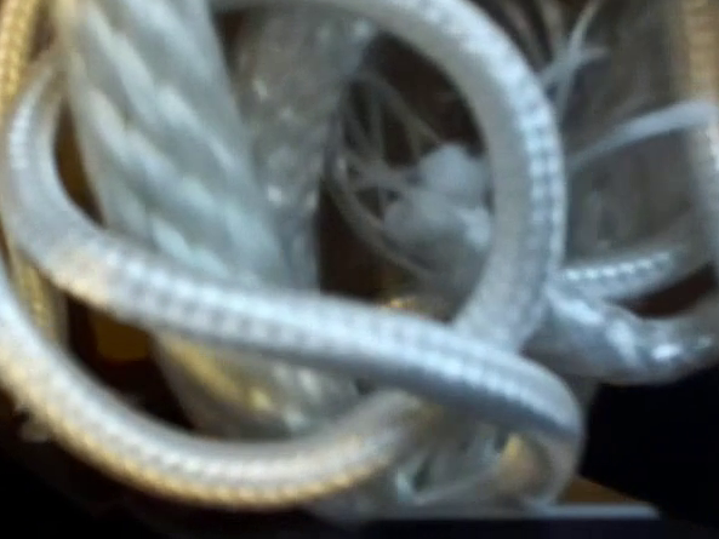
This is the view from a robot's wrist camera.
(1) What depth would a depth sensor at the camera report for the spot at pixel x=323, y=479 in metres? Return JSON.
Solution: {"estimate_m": 0.093}
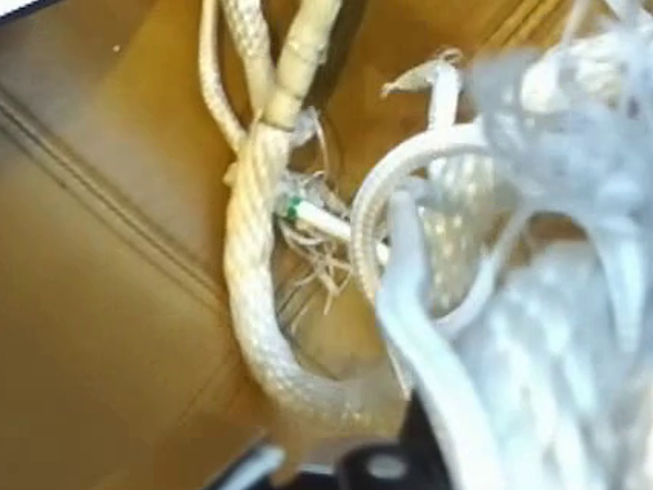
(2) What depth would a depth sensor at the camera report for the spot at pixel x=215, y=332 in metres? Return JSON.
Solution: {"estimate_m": 0.452}
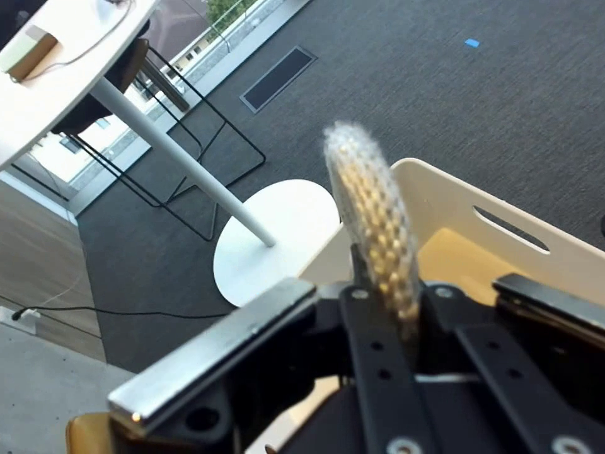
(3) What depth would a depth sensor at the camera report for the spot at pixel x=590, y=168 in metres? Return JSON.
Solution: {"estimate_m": 1.516}
